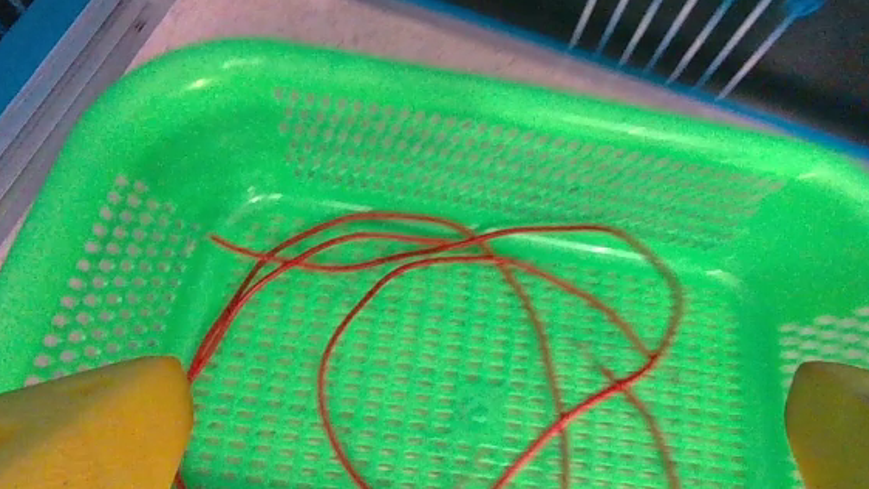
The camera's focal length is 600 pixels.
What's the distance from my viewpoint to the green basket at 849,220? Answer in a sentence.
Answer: The z-distance from the camera to the green basket at 849,220 is 27.9 centimeters.
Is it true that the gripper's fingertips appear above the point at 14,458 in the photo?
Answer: Yes.
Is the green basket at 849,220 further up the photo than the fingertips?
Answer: Yes.
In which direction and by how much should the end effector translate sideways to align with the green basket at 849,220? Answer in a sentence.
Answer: To line the gripper up with the green basket at 849,220, it needs to move 17.0 centimeters right.
